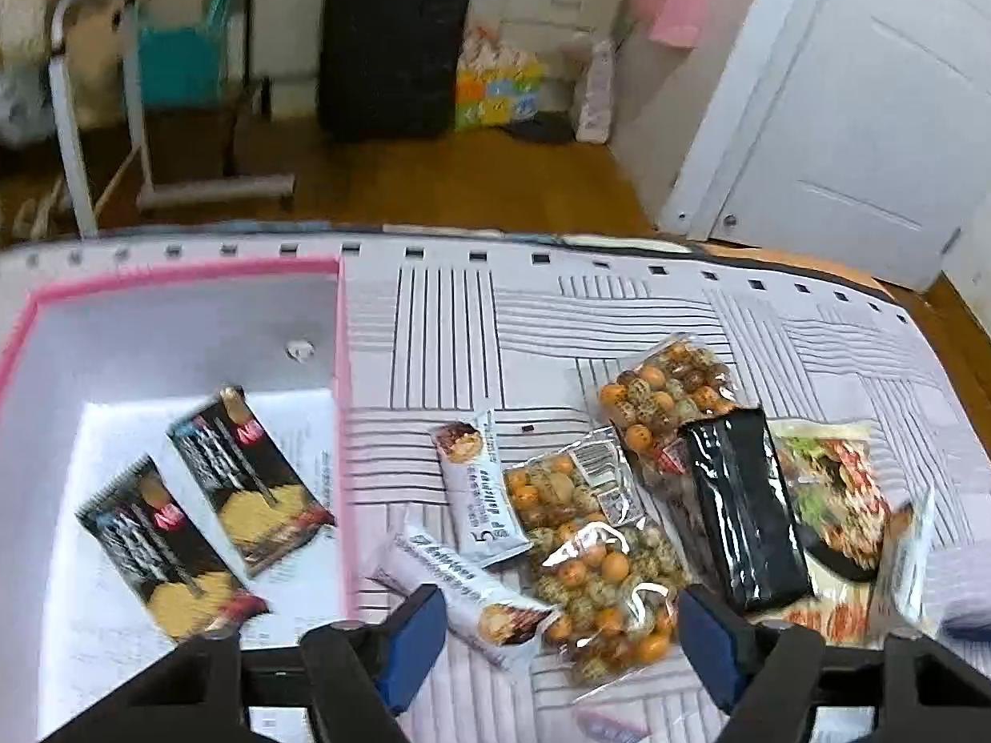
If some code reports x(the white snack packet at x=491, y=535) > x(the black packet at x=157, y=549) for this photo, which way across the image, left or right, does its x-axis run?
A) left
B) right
B) right
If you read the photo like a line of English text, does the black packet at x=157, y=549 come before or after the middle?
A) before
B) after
A) before
